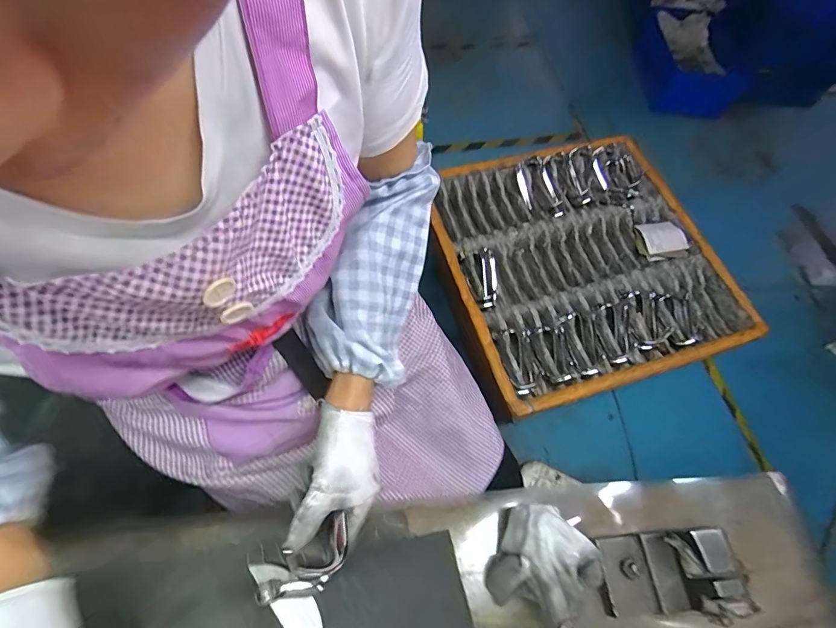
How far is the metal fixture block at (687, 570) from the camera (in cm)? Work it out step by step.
Edges: (601, 593), (747, 581)
Physical size ≈ 12.7 cm
Size in the image = √((747 - 601)² + (593 - 581)²) = 146 px
Focal length ≈ 420 px
Depth = focal length · physical size / size in the image = 420 · 12.7 / 146 = 36.5 cm
